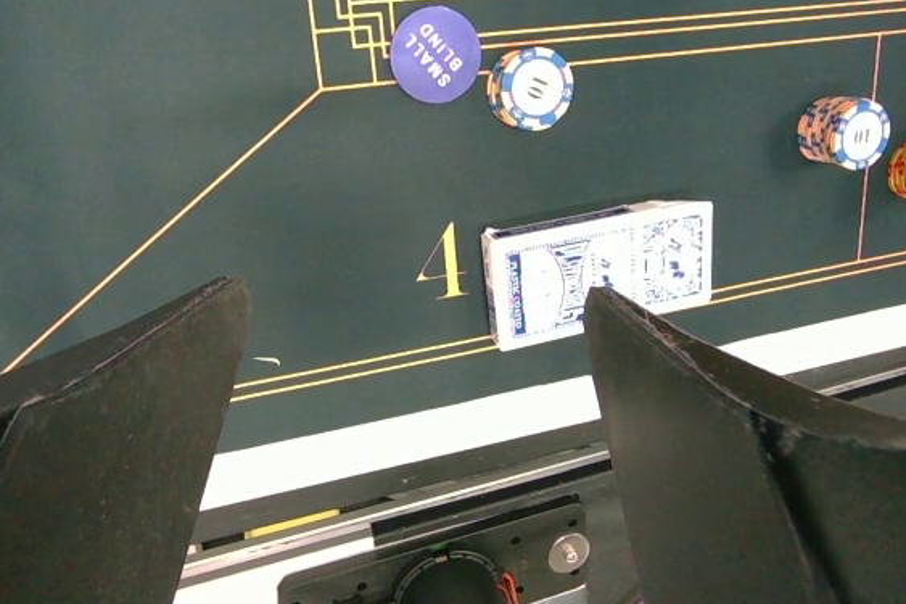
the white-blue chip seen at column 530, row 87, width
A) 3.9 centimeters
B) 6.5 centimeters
A
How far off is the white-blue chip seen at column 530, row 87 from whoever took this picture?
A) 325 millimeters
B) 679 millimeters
A
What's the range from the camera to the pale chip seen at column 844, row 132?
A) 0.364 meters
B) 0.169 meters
A
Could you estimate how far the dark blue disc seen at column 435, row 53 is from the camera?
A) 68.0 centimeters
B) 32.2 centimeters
B
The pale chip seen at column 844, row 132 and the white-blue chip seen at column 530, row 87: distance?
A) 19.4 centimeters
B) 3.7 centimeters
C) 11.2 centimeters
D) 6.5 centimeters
A
